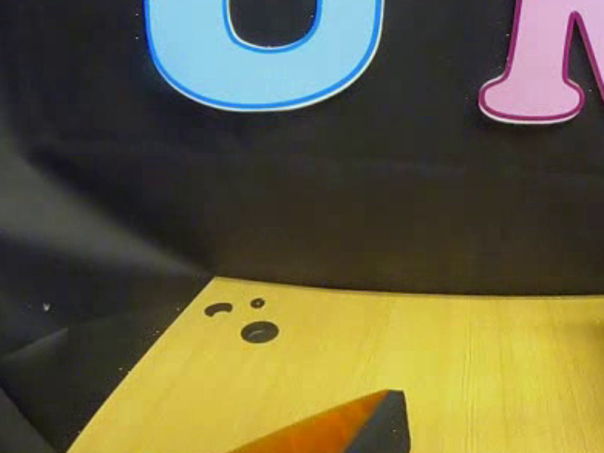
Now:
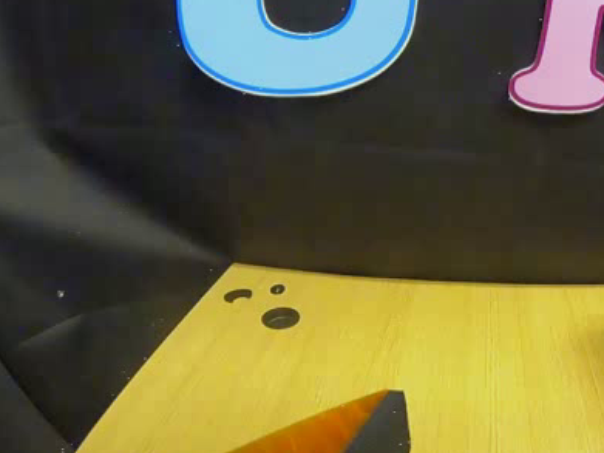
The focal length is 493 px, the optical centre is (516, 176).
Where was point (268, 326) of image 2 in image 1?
[247, 340]
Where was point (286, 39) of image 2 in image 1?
[253, 53]
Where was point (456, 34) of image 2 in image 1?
[423, 45]
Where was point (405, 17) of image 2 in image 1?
[371, 29]
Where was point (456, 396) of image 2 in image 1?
[435, 408]
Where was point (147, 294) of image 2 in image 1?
[129, 308]
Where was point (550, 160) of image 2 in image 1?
[523, 171]
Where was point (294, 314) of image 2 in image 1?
[273, 328]
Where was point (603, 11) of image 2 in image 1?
[574, 18]
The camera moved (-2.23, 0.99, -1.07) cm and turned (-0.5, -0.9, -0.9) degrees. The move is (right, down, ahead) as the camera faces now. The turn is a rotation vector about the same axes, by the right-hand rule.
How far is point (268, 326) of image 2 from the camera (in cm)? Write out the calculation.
Match in image 1: (247, 340)
Lens distortion: too large to triangulate
Estimated depth ≈ 56.1 cm
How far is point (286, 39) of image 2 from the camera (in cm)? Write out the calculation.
Match in image 1: (253, 53)
Lens distortion: too large to triangulate
Estimated depth ≈ 46.0 cm
